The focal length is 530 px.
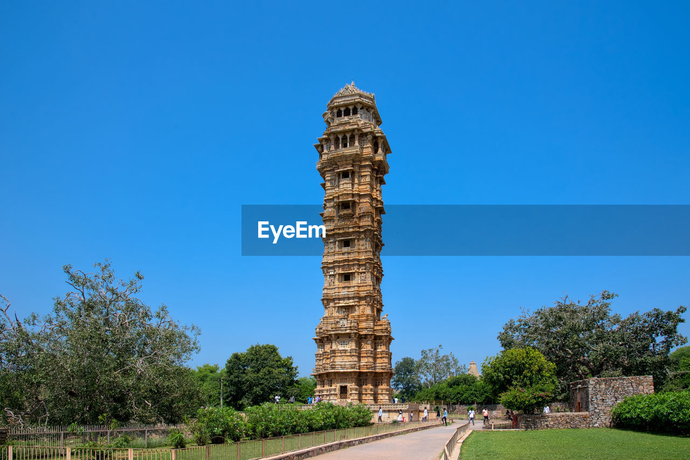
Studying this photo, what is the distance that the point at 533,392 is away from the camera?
111 feet

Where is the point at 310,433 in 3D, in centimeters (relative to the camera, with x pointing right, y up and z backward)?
(-128, -749, -1961)

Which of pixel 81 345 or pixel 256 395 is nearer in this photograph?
pixel 81 345

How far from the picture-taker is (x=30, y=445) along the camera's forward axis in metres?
15.8

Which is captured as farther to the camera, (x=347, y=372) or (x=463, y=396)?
(x=463, y=396)

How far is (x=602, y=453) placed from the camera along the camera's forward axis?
18.0 meters

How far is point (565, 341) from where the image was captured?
42.0 meters

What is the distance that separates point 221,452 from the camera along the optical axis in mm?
14750

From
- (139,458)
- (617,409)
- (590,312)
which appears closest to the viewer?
(139,458)

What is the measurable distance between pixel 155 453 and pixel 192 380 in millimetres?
14788

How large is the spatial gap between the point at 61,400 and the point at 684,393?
2647cm

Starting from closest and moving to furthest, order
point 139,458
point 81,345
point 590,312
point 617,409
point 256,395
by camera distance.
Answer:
1. point 139,458
2. point 81,345
3. point 617,409
4. point 590,312
5. point 256,395

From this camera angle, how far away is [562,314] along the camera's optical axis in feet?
141

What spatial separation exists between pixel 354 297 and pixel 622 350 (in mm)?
21559

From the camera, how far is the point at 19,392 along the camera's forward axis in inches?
900

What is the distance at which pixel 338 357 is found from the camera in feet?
150

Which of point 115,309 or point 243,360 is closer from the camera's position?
point 115,309

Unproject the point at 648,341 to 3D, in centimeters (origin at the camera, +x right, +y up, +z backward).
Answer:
(2274, -835, -4006)

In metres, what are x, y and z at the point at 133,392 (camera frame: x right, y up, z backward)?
(-9.35, -7.20, -23.66)

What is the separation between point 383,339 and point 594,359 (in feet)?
55.5

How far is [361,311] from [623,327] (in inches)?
831

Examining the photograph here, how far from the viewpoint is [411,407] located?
47.2 metres

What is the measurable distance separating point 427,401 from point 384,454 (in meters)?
48.9
